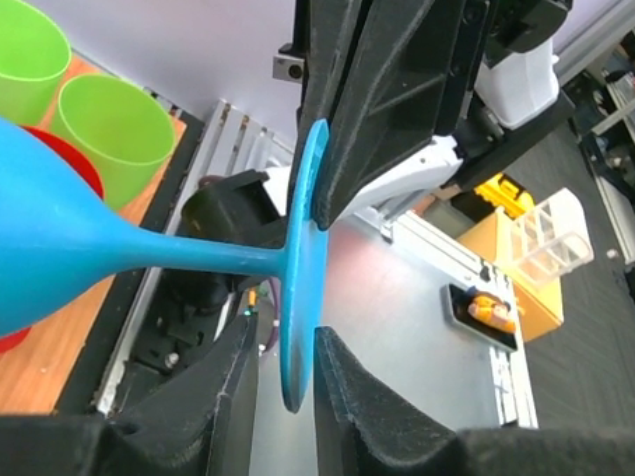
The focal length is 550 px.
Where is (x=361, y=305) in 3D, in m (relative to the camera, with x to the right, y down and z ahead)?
(0.055, 0.087, 0.695)

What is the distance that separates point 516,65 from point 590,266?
3.632m

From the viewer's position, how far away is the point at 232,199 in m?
0.440

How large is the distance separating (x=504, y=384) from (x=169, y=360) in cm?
51.5

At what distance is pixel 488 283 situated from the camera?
923mm

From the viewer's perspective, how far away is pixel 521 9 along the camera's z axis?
287 mm

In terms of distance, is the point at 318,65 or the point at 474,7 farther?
the point at 474,7

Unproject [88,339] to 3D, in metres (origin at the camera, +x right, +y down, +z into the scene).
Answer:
(-0.197, 0.087, 0.456)

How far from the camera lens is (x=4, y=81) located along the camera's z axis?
34.0 cm

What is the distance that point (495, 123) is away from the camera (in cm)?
52.1

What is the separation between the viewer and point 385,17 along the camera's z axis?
0.157 m

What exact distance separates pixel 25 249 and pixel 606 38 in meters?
0.672

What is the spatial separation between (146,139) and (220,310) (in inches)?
7.47

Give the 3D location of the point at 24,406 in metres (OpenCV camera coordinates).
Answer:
(-0.220, 0.126, 0.389)

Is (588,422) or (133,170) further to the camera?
(588,422)

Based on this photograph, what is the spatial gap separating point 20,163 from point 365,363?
557mm

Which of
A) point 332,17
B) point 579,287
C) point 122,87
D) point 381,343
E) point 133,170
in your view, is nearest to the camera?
point 332,17

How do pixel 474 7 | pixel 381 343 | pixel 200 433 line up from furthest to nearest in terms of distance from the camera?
pixel 381 343 > pixel 474 7 > pixel 200 433

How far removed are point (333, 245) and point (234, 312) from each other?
0.210 m

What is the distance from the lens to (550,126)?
520 millimetres

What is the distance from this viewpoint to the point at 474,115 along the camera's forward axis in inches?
20.64

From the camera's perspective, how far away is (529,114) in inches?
19.54
